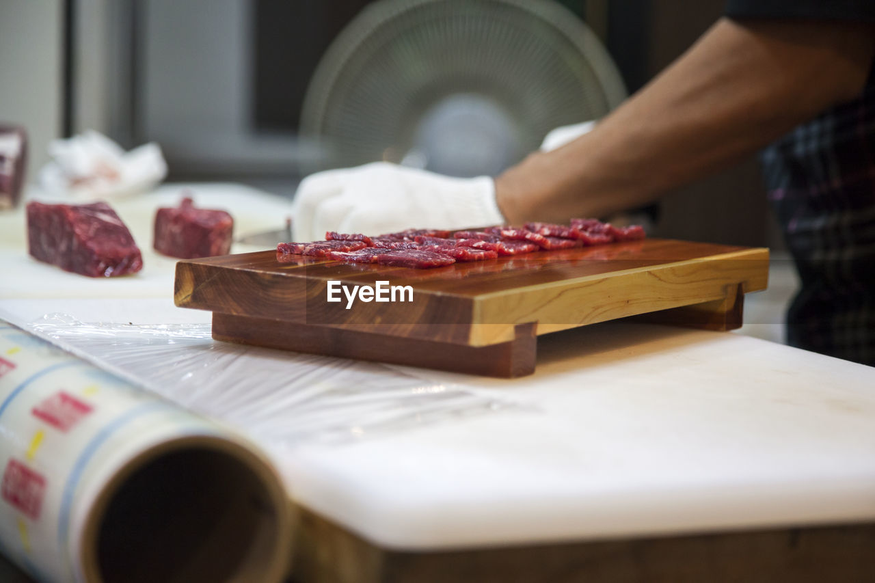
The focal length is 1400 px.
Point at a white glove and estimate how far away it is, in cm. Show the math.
Position in the image: (390, 200)
Endpoints: (292, 204), (493, 199)
Size in pixels = √((493 − 292)² + (204 − 199)²) = 201 px
Real size ≈ 15.0 cm
Depth = focal length × real size ÷ size in pixels = 1400 × 15.0 ÷ 201 = 104.5 cm
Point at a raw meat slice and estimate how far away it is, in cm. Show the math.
Position in the image: (82, 239)
Endpoints: (27, 221), (142, 258)
Size in pixels = √((142 − 27)² + (258 − 221)²) = 121 px
Real size ≈ 8.4 cm
Depth = focal length × real size ÷ size in pixels = 1400 × 8.4 ÷ 121 = 97.2 cm
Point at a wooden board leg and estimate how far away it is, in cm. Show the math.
Position in the image: (383, 346)
Endpoints: (212, 327), (533, 361)
Size in pixels = √((533 − 212)² + (361 − 327)²) = 323 px
Real size ≈ 17.1 cm
Depth = focal length × real size ÷ size in pixels = 1400 × 17.1 ÷ 323 = 74.1 cm
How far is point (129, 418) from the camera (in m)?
0.591
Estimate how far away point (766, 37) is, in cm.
102.3
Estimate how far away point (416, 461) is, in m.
0.605
